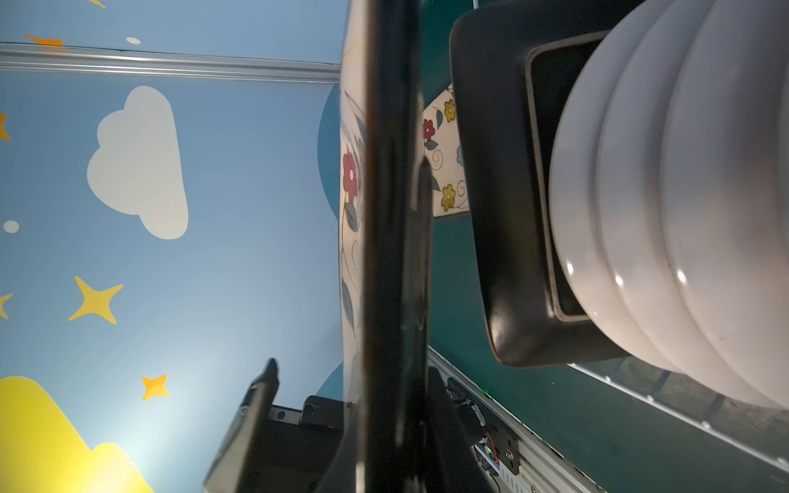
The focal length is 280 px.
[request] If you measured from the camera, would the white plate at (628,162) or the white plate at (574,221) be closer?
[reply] the white plate at (628,162)
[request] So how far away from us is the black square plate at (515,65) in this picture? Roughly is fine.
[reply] 15 centimeters
